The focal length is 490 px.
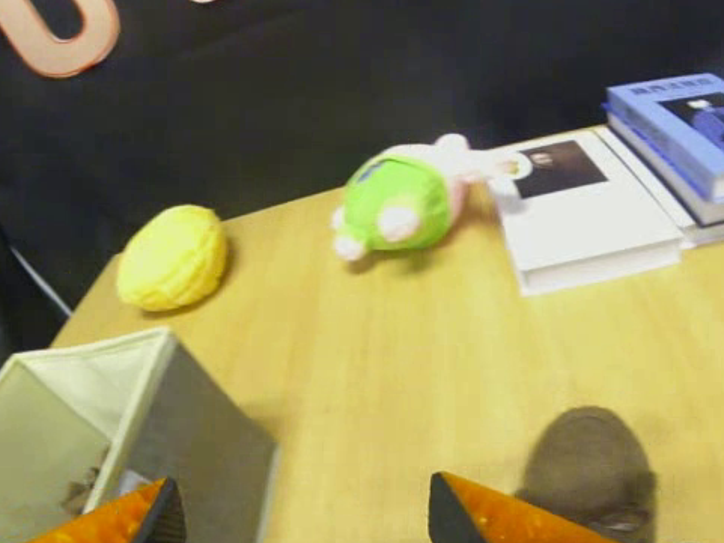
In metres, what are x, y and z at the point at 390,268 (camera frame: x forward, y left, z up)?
(0.557, -0.033, 0.004)

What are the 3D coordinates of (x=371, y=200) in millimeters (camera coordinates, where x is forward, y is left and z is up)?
(500, -10, 83)

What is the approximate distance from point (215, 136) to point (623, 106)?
64.4 centimetres

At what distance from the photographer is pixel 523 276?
43.6 cm

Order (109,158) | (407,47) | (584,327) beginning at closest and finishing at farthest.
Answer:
(584,327)
(407,47)
(109,158)

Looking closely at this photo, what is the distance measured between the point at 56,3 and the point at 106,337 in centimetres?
69.2

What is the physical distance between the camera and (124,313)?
689 millimetres

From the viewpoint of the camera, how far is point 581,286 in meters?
0.432

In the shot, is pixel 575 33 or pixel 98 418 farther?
pixel 575 33

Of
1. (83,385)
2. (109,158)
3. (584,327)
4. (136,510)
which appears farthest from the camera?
(109,158)

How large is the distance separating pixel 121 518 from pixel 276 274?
0.530 meters

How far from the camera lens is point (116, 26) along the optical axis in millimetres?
669

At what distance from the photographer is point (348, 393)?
0.423 m

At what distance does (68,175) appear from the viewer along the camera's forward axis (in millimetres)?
859

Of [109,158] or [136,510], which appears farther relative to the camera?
[109,158]

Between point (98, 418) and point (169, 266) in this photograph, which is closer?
point (98, 418)

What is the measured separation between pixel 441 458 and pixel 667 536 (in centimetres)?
18.3

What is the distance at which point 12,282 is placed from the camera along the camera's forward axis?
0.909 m

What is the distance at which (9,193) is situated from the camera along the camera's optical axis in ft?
2.893

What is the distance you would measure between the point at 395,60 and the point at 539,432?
2.062 ft

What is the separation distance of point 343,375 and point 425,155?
0.876 ft

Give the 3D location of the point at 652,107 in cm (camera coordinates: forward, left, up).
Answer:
(47.4, -34.4, 21.7)

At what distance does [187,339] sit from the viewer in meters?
0.575
